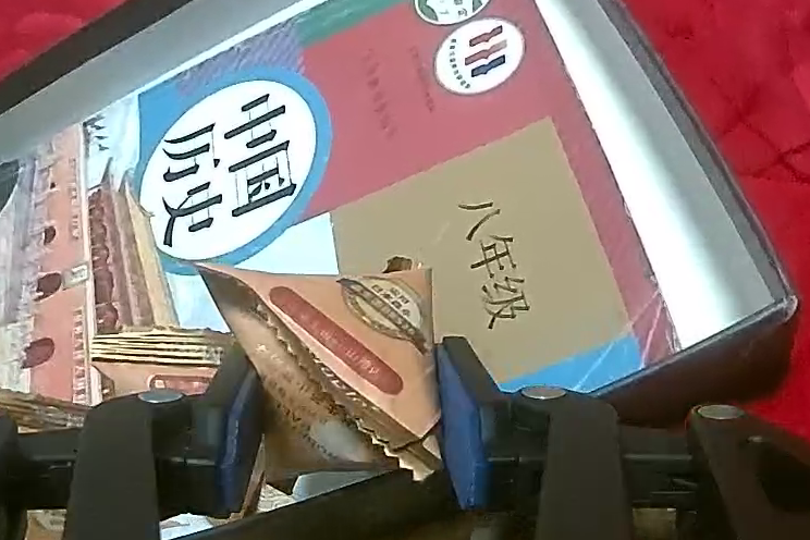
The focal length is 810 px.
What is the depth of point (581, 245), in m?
0.205
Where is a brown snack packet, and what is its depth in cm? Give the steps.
Pixel: (339, 354)
Edge pixels: (318, 469), (321, 275)
Span in the image = sqrt((321 - 318)^2 + (469 - 275)^2) = 194 px
Physical span ≈ 3.3 cm
Depth = focal length * physical span / span in the image = 810 * 3.3 / 194 = 13.8 cm
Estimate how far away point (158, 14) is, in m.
0.318
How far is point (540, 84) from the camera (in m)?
0.240
